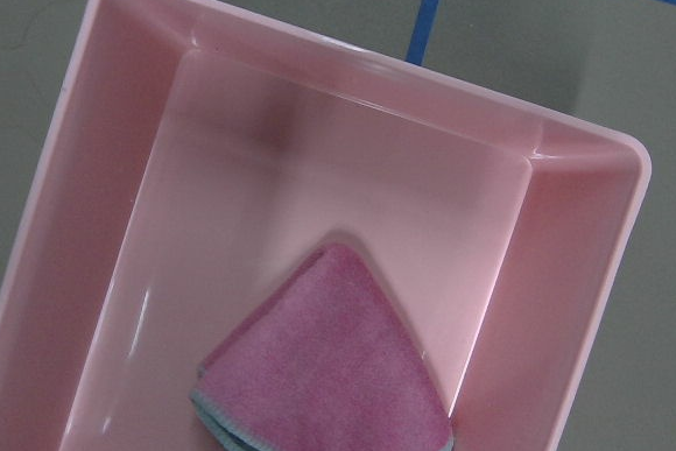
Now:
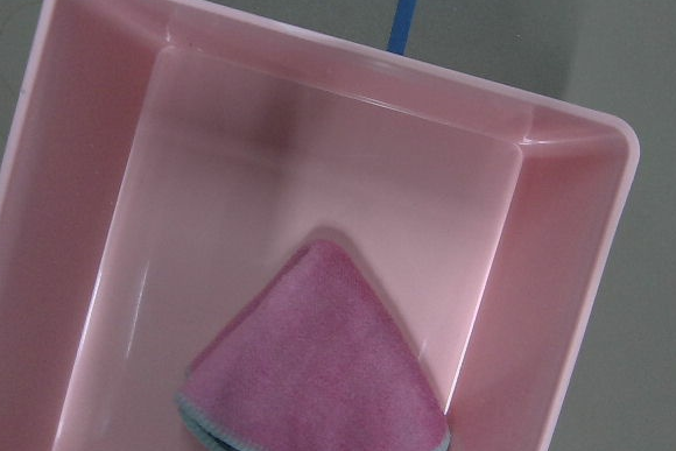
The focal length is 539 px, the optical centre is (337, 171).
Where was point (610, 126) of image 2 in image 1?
[622, 144]
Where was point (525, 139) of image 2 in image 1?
[534, 152]
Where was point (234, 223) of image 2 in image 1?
[250, 224]
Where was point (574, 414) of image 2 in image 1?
[572, 420]
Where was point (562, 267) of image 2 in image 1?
[572, 277]
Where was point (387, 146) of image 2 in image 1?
[402, 154]
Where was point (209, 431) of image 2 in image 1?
[224, 427]
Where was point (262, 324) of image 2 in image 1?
[278, 324]
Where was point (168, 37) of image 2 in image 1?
[193, 40]
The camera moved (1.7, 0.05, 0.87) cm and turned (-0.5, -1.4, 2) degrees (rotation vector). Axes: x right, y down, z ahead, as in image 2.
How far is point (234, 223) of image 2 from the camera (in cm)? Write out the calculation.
Match in image 1: (250, 224)
Lens distortion: small
With the camera's turn undone = (250, 224) rotated by (0.5, 1.4, -2) degrees = (265, 222)
Disparity in x = 265 - 234 = 31 px
Pixels from centre = 265 - 337 = -72 px
Depth = (focal length * move right - pixels from centre * move ahead) / disparity = (539 * 1.7 - (-72) * 0.87) / 31 = (916.3 - (-62.64)) / 31 = 978.94 / 31 = 31.6 cm
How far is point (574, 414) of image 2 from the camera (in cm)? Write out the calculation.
Match in image 1: (572, 420)
Lens distortion: small
With the camera's turn undone = (572, 420) rotated by (0.5, 1.4, -2) degrees = (595, 408)
Disparity in x = 595 - 574 = 21 px
Pixels from centre = 595 - 337 = 258 px
Depth = (focal length * move right - pixels from centre * move ahead) / disparity = (539 * 1.7 - 258 * 0.87) / 21 = (916.3 - 224.46) / 21 = 691.84 / 21 = 32.9 cm
